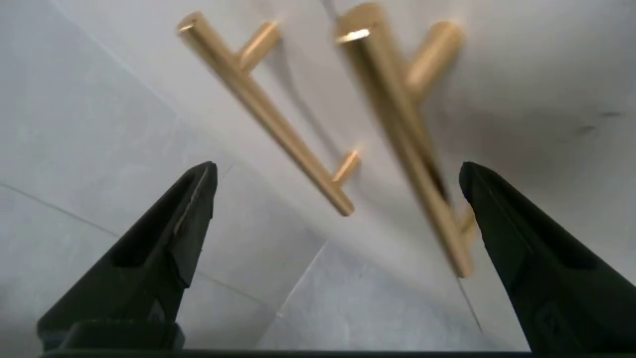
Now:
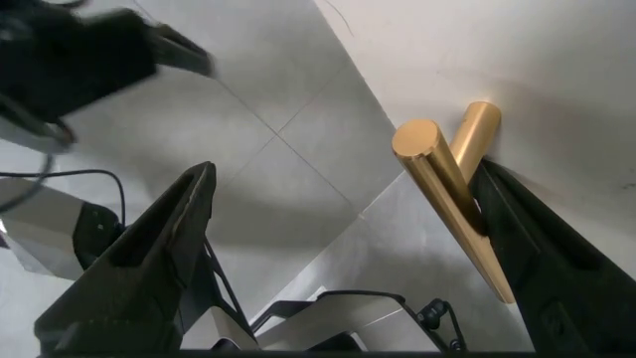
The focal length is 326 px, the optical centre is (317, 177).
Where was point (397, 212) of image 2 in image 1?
[314, 305]
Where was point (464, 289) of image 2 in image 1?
out of view
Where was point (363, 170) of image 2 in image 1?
[266, 276]
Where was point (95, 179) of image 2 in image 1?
out of view
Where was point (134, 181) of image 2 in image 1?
out of view
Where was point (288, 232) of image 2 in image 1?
out of view
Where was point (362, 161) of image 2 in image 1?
[262, 268]
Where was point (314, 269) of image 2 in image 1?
out of view
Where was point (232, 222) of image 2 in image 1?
out of view
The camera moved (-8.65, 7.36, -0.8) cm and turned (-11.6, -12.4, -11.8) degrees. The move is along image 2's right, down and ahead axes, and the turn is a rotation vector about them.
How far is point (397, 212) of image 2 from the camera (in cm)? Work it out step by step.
Match in image 1: (314, 305)
Lens distortion: small
Without the rotation = (314, 305) rotated by (11.6, 12.4, 11.8) degrees = (365, 239)
Disparity in x = 365 - 397 = -32 px
Pixels from centre = 365 - 317 = 48 px
Depth = (focal length * move right - pixels from centre * move ahead) / disparity = (326 * (-8.65) - 48 * (-0.8)) / (-32) = (-2819.9 - (-38.4)) / (-32) = -2781.5 / (-32) = 86.9 cm
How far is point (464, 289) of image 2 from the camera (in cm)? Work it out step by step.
Match in image 1: out of view, so can't triangulate
Depth ~ 69.3 cm
